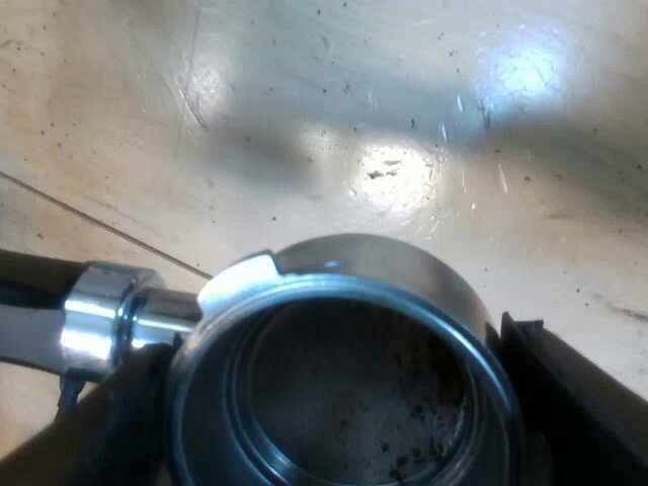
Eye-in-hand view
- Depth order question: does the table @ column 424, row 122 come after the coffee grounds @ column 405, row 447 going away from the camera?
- yes
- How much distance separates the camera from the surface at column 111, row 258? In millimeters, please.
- 329 mm
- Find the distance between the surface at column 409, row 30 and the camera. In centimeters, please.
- 23.7 cm
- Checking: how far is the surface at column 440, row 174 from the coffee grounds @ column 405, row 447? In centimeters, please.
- 14.2 cm
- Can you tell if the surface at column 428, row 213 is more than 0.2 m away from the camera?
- yes
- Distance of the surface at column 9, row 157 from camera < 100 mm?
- no
